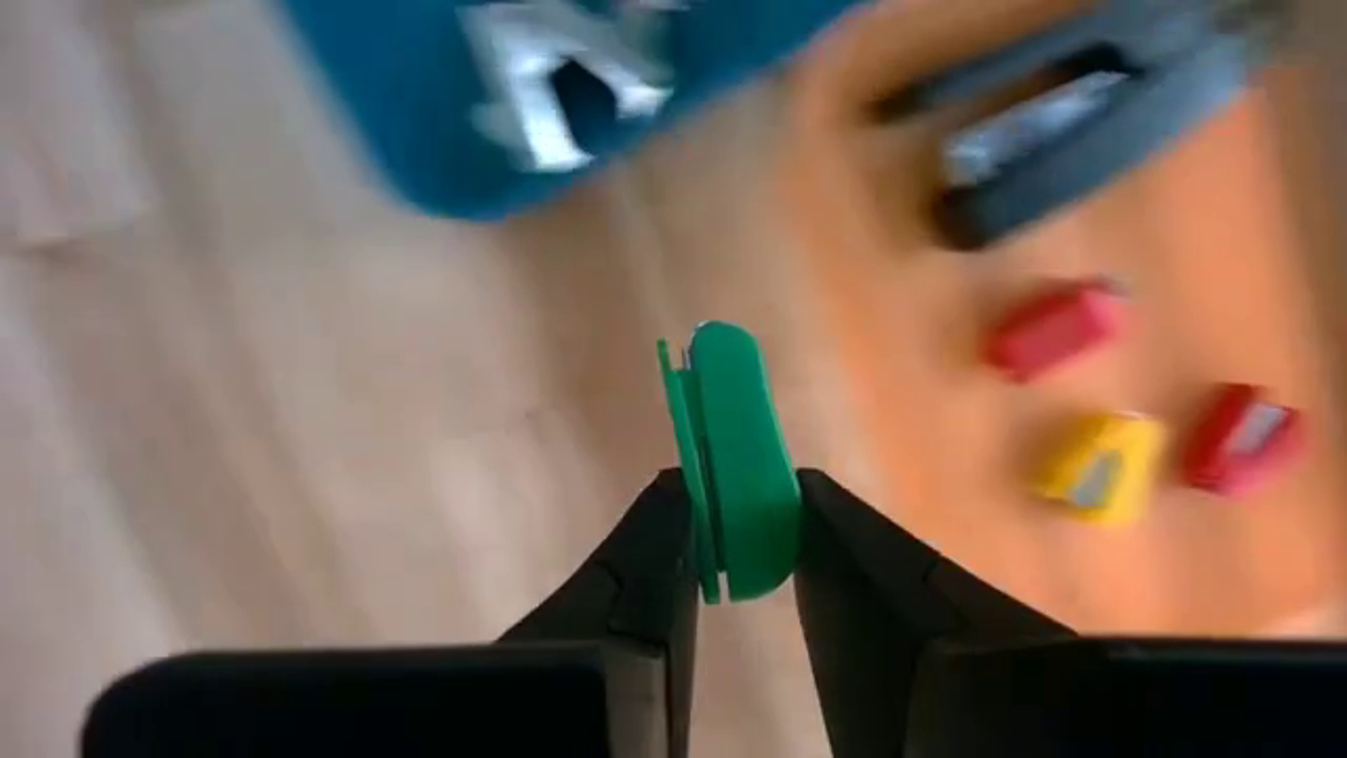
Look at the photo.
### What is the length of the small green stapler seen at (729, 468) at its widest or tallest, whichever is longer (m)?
0.041 m.

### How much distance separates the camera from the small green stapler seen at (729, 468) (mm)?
97 mm.

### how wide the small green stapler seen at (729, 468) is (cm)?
1.5 cm.

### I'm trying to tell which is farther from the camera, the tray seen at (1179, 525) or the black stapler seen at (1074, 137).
The tray.

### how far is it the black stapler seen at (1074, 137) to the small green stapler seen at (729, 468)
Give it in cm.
16.3 cm.

